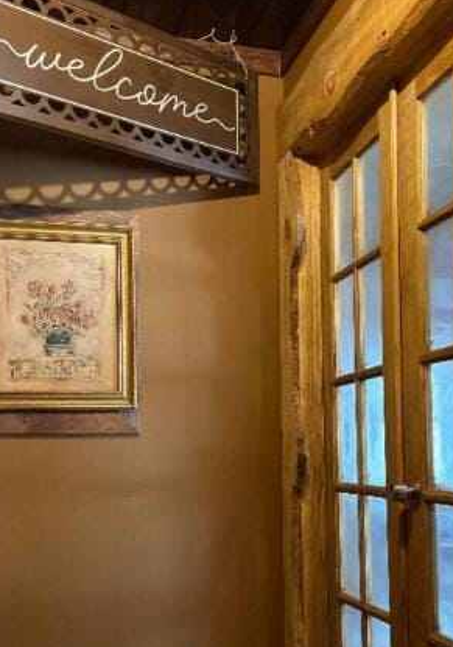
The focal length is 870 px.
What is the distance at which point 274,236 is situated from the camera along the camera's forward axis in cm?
282

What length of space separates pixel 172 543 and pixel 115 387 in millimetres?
506

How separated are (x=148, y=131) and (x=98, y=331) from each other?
0.61m

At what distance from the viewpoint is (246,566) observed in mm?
2667

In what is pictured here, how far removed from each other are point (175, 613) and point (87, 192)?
132 cm

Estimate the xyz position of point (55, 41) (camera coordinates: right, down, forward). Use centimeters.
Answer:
(-44, -73, 228)

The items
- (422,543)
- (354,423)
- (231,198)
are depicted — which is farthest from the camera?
(231,198)

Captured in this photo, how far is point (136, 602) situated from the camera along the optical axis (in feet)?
8.46

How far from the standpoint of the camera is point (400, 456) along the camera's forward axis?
2009mm

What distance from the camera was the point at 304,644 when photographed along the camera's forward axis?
8.23 feet

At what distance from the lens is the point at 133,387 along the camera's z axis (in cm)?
265

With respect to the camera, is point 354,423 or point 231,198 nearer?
point 354,423

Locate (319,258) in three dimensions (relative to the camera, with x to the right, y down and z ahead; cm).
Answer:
(28, -20, 265)

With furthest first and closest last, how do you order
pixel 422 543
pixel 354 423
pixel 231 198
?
pixel 231 198 → pixel 354 423 → pixel 422 543

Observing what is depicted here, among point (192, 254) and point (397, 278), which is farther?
point (192, 254)

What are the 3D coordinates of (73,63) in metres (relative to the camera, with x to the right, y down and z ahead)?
(-0.40, -0.68, 2.31)

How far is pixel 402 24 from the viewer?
6.38 feet

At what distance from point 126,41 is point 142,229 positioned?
0.56 metres

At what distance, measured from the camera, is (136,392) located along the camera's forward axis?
266 centimetres

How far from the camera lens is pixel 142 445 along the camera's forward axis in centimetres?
265

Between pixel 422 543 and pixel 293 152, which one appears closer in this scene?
pixel 422 543

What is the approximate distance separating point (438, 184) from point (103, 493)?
135cm

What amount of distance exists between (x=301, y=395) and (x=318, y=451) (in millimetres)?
174
